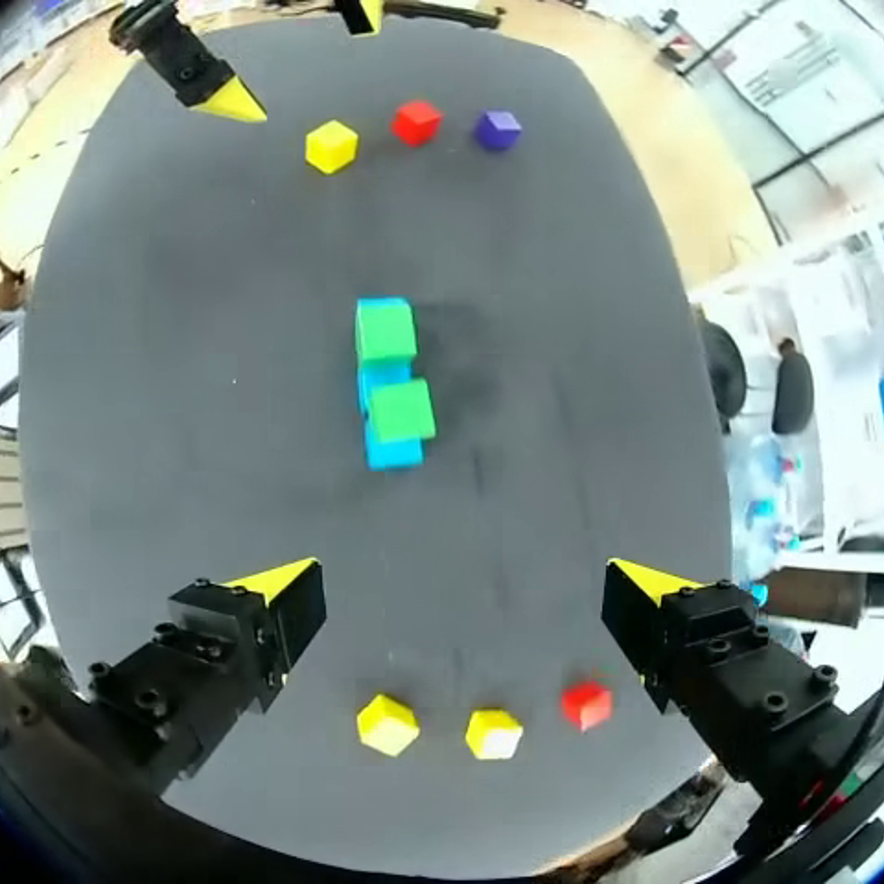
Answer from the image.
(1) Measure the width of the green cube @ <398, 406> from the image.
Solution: 3.2 cm.
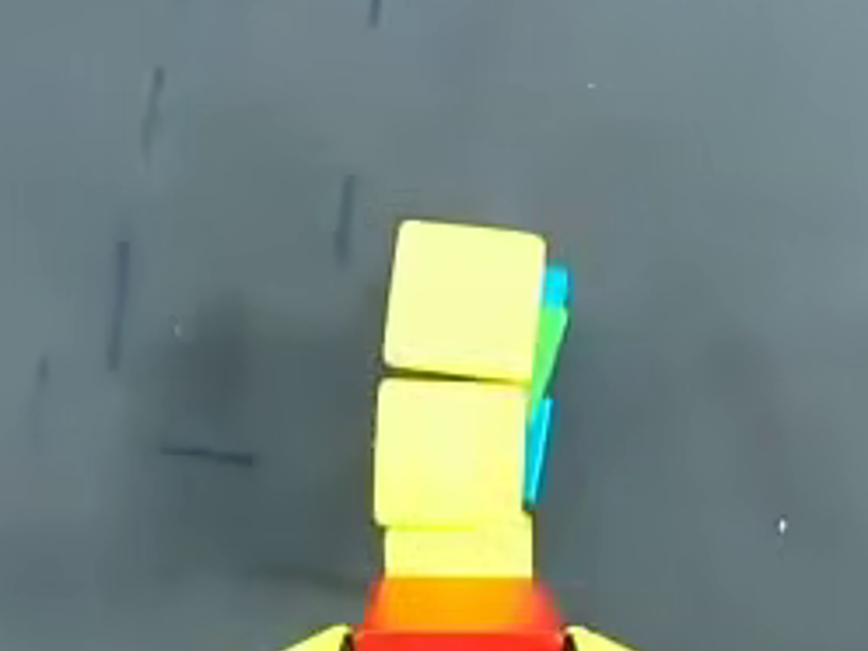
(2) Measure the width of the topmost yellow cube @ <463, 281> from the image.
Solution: 3.1 cm.
